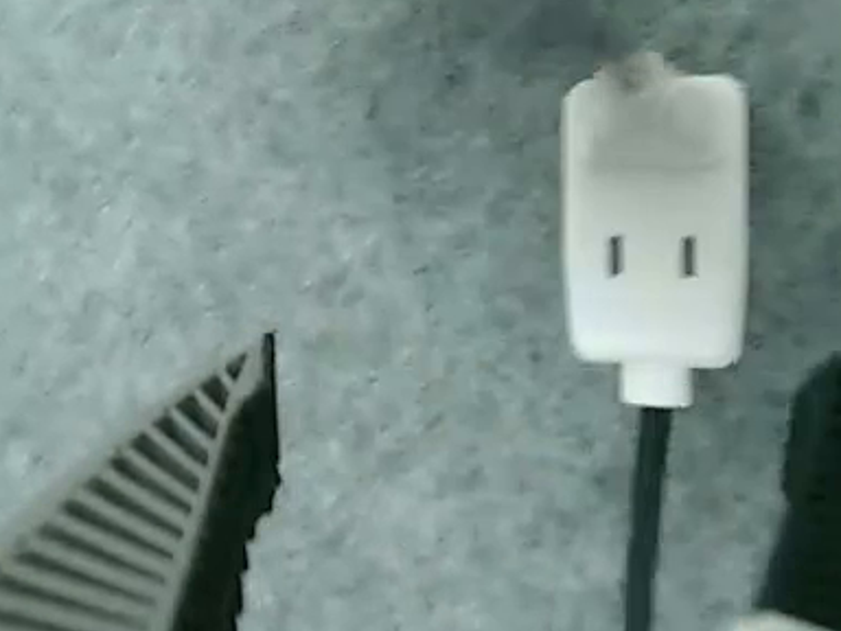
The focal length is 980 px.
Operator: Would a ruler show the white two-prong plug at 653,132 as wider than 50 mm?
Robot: nope
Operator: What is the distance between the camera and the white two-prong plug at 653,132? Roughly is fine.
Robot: 17 cm
